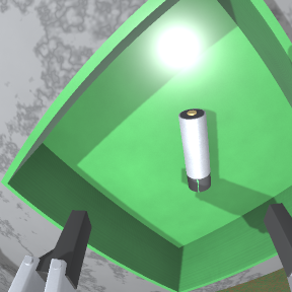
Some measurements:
the spot at pixel (245, 291) distance to camera (centimetres):
210.3
the bin at (141, 142) distance from viewpoint (centimetres):
19.9
distance from the bin at (141, 142) to the battery at (195, 148) (centimetres):
5.0
the battery at (195, 148) or the spot at pixel (275, 278) in front:
battery at (195, 148)
the spot at pixel (142, 284) → the spot at pixel (204, 181) length (centimetres):
26.9
shallower of the spot at pixel (260, 195) and the spot at pixel (45, 1):
spot at pixel (45, 1)
